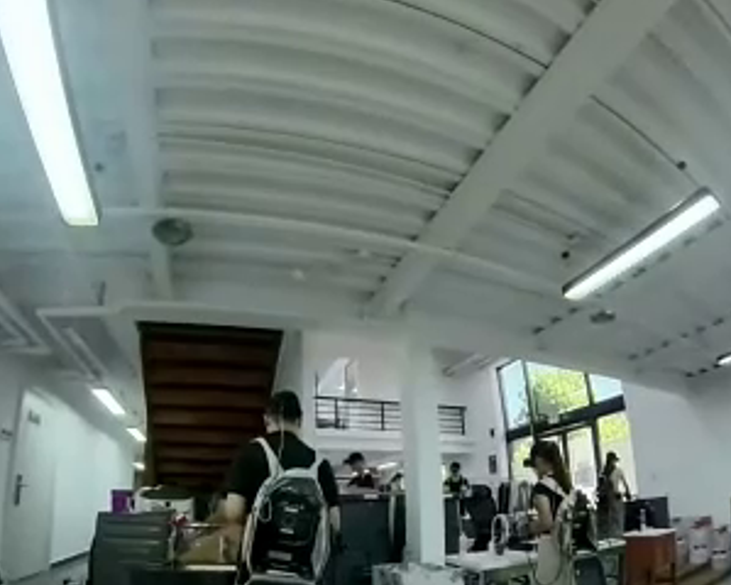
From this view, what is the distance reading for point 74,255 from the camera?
82.80 inches

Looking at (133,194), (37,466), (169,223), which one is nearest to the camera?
(169,223)

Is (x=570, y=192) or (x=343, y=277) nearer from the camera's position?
(x=570, y=192)

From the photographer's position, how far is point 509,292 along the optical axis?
127.32 inches

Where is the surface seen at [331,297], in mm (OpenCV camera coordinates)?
(-268, 34, 3025)

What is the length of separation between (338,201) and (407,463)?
1924 mm

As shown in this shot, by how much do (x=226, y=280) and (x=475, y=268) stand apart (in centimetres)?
186.3

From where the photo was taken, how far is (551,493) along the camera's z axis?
235.3 cm

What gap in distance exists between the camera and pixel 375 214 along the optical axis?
238.8 centimetres

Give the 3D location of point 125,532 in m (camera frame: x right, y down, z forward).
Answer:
(-1.524, 1.482, 1.684)

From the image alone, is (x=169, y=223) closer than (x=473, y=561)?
Yes

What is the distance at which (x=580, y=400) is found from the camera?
22.349ft

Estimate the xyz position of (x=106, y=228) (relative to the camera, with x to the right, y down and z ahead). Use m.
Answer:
(-1.582, -0.510, 2.059)

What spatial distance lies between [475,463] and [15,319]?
24.885 ft

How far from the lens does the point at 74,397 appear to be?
378.4cm

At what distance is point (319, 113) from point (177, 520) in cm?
256.4

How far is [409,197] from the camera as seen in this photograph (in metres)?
2.298

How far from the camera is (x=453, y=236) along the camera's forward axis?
2309 millimetres

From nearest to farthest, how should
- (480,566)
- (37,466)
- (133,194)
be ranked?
(133,194)
(480,566)
(37,466)

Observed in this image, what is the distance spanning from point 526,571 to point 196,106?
360.7 centimetres

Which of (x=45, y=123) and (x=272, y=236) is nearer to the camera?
(x=45, y=123)

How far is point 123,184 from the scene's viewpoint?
1837 millimetres

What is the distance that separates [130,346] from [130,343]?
3.4 centimetres
